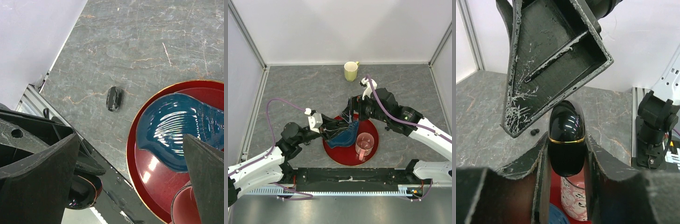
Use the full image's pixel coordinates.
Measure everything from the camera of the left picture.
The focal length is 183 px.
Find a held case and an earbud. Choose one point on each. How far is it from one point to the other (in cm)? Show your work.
Held case: at (82, 193), depth ≈ 13.9 cm
Earbud: at (114, 98), depth ≈ 47.2 cm
Offset across the image ≈ 9.8 cm
Depth offset = 47.2 − 13.9 = 33.3 cm
Total distance = √(offset across the image² + depth offset²) = √(9.8² + 33.3²) = 34.7 cm
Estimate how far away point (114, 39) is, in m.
0.54
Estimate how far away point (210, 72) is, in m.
0.39
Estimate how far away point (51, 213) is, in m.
0.10
